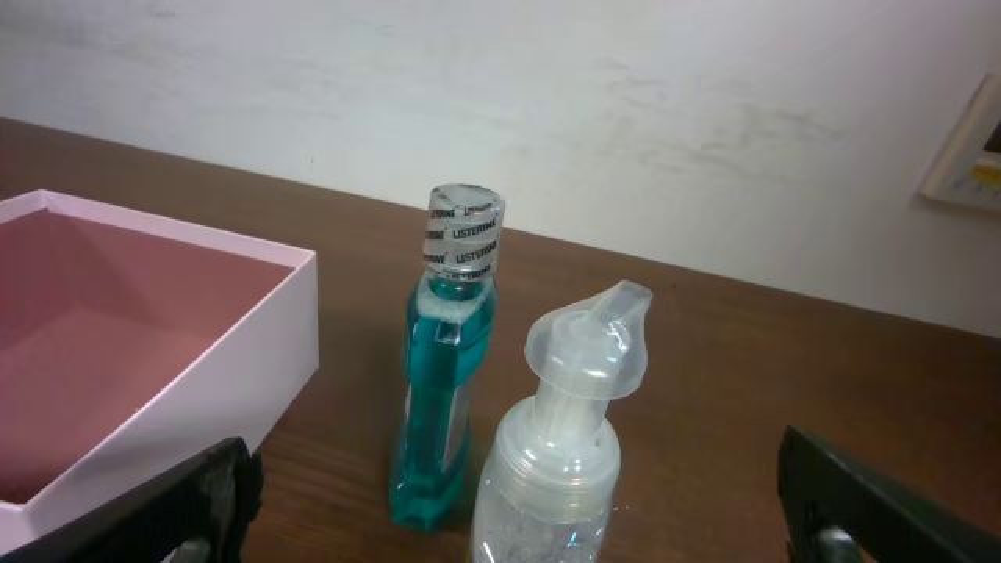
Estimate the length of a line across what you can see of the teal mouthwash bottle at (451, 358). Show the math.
Physical size ≈ 3.2 cm
Endpoints: (403, 349), (478, 363)
Apparent size = √((478 - 403)² + (363 - 349)²) = 76 px
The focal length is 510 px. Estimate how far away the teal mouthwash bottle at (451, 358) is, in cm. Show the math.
Distance from the camera = focal length · physical size / apparent size = 510 · 3.2 / 76 = 21.5 cm
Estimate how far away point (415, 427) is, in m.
0.23
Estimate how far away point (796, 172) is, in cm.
53.6
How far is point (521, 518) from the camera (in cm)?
15.5
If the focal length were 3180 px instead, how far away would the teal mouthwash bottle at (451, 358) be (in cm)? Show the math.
Distance from the camera = focal length · physical size / apparent size = 3180 · 3.2 / 76 = 133.9 cm
